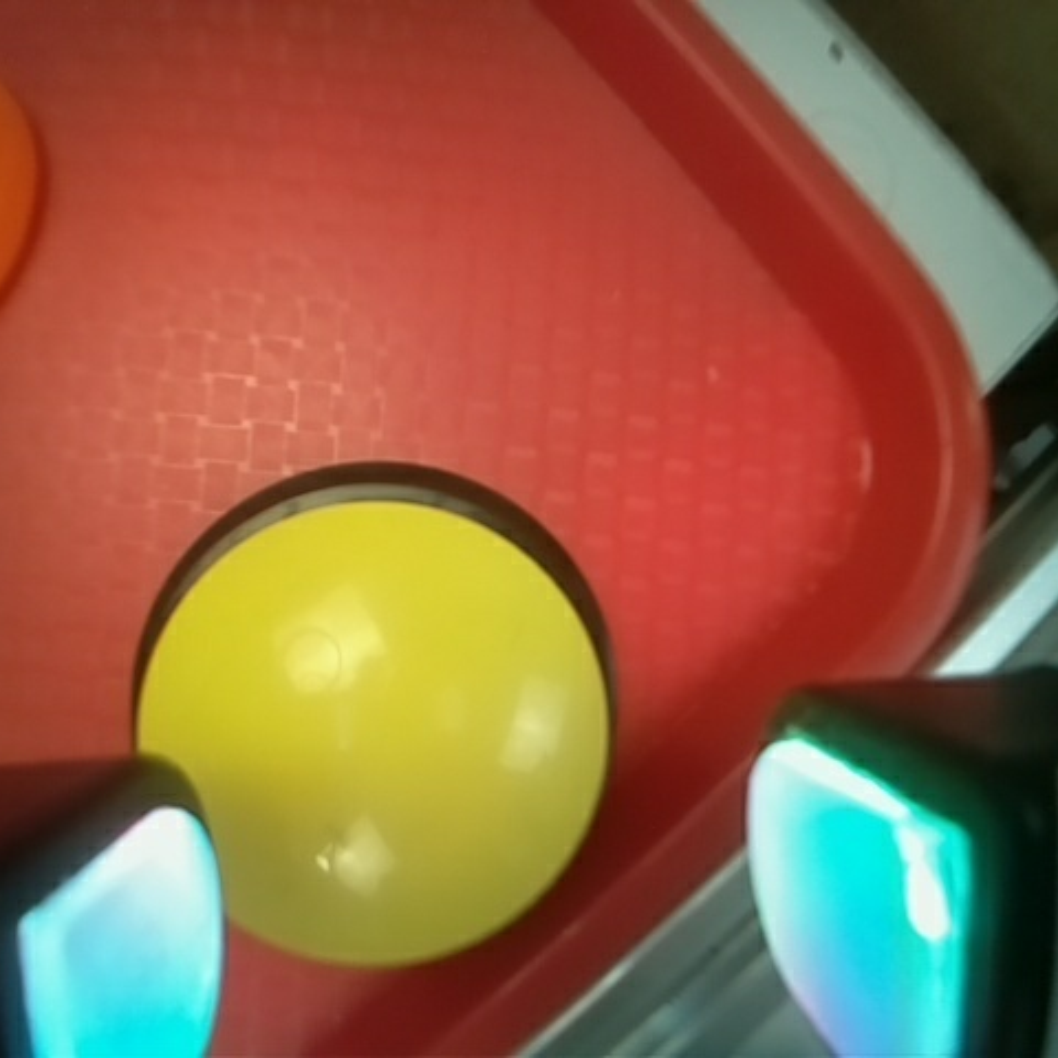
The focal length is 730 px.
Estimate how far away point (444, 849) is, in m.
0.107
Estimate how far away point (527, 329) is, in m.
0.147
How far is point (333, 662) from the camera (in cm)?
10.5
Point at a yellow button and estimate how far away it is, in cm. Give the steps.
Position in the image: (375, 688)
Edges: (277, 524), (493, 930)
Size in the image = sqrt((493 - 277)^2 + (930 - 524)^2) = 460 px
True size ≈ 6.9 cm
Depth = focal length * true size / size in the image = 730 * 6.9 / 460 = 10.9 cm
